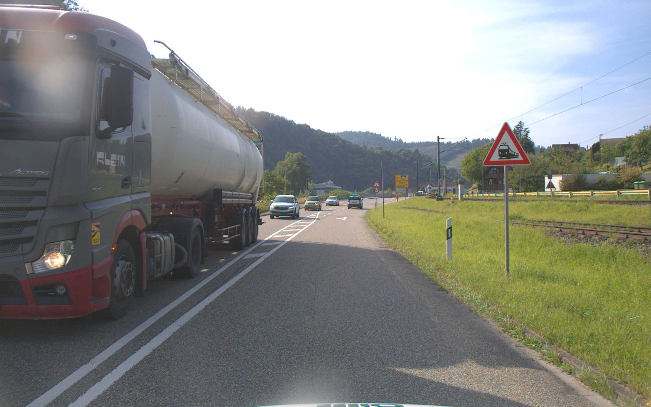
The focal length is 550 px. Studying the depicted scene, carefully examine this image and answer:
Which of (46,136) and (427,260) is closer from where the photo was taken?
(46,136)

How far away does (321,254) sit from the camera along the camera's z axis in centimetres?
1481

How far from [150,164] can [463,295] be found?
5.11m

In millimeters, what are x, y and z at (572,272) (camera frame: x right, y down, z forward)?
(4206, 1197, 9533)

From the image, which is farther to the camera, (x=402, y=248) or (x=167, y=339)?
(x=402, y=248)

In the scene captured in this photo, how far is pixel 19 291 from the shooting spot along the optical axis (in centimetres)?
641

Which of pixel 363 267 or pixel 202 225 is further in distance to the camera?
pixel 363 267

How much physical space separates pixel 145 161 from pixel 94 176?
1.20 m

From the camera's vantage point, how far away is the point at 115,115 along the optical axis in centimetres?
677

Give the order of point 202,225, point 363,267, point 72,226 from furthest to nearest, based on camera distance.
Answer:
point 363,267
point 202,225
point 72,226

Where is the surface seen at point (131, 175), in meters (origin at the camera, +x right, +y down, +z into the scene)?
(-2.55, -0.30, 7.01)

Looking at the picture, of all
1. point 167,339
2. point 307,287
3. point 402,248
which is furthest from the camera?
point 402,248

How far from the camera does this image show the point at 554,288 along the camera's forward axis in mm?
7967

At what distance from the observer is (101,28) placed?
7.07 metres

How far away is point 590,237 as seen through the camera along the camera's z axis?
13173mm

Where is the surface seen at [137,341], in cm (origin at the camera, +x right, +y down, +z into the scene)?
(-203, 141, 575)

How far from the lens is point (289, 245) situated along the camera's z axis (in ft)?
57.6

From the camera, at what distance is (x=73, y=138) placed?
20.9ft

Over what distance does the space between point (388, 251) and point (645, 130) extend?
75656mm

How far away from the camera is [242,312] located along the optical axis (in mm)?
7283

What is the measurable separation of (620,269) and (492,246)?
613 centimetres

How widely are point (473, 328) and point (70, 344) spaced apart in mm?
4465

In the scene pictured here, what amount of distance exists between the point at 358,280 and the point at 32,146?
595 cm
